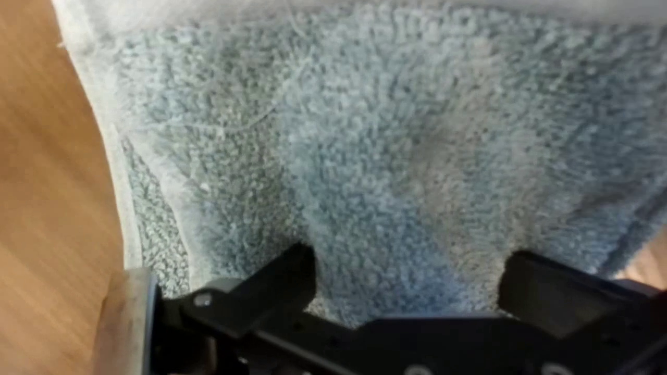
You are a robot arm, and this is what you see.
Along the camera's viewing axis, the spot at (x=96, y=192) is 14.3 centimetres out.
In this image, the depth of the spot at (x=395, y=98) is roughly 11.6 centimetres.
The estimated depth of the spot at (x=586, y=198) from the camera is 12.7 centimetres.
